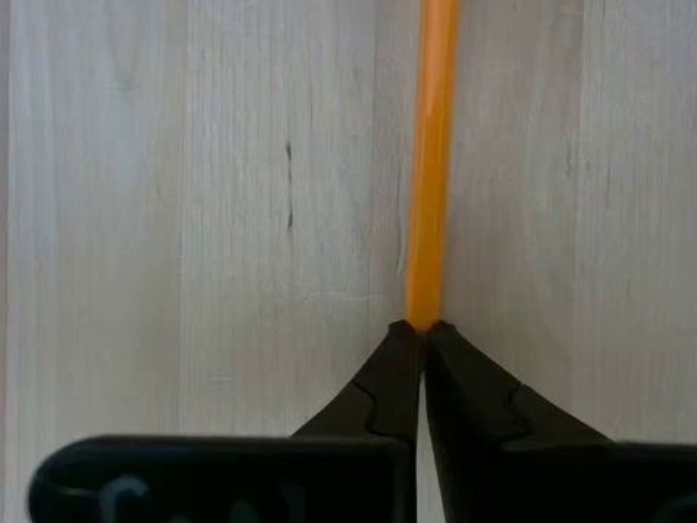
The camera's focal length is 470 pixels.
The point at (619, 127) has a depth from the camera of 82 mm.
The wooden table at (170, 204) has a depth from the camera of 95 mm.
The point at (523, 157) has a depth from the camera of 85 mm.
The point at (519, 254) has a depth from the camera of 86 mm.
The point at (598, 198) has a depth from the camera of 84 mm.
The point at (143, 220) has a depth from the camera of 96 mm.
